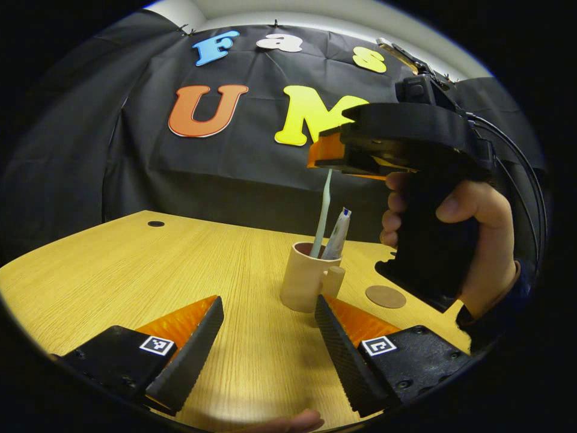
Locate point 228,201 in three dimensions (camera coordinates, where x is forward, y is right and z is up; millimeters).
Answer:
(599, -195, 57)

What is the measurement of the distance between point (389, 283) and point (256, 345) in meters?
0.324

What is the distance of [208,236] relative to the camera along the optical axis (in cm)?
44.5

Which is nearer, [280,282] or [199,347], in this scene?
[199,347]

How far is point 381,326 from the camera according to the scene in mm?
87

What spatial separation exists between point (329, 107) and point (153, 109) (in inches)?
26.36

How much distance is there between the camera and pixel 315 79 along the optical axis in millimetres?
571

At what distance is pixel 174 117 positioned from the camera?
529 mm

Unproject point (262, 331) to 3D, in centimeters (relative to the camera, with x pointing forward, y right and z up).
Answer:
(18.2, -2.7, -14.9)

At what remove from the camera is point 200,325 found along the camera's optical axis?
0.088m

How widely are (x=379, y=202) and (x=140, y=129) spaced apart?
0.961 metres

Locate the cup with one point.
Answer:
[304, 277]

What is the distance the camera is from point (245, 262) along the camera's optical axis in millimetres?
350

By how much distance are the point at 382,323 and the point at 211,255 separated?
332 millimetres

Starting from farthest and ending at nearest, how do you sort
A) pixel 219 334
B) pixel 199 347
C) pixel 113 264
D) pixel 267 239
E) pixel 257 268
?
pixel 267 239 → pixel 257 268 → pixel 113 264 → pixel 219 334 → pixel 199 347

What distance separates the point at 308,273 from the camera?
22.5cm

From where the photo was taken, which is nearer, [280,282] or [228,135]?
[280,282]

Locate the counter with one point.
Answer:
[143, 270]

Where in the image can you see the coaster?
(384, 296)

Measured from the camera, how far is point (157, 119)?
508mm
